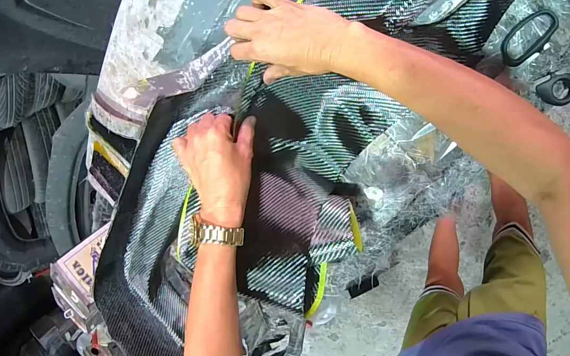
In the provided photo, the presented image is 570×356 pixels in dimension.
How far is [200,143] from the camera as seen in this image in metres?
0.364

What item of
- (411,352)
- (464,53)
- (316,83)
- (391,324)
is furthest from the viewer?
(391,324)

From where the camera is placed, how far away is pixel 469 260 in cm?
117.5

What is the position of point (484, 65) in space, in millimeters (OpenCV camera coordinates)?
(232, -137, 319)

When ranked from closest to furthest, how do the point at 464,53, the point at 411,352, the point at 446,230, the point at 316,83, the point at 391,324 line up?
the point at 464,53
the point at 316,83
the point at 411,352
the point at 446,230
the point at 391,324

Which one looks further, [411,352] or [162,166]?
[411,352]

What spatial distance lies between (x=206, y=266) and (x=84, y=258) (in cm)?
56.0

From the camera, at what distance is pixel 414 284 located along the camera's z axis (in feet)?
4.388

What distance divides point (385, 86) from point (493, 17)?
0.184 meters

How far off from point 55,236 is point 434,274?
6.384ft

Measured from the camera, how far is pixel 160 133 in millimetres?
428

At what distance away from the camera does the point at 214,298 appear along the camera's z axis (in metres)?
0.333

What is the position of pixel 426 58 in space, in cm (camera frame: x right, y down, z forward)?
(11.8, -10.2, 24.7)

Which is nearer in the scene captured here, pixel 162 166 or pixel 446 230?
pixel 162 166

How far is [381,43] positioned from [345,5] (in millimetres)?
90

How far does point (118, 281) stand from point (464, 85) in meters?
0.615

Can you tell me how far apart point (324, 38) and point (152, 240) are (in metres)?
0.412

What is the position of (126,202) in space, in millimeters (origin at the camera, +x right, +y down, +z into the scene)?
(-238, 34, 451)

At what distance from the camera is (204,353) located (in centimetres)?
31.1

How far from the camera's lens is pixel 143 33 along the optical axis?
20.81 inches

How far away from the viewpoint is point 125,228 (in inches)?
19.44

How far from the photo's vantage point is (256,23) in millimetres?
320

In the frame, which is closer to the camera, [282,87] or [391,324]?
[282,87]
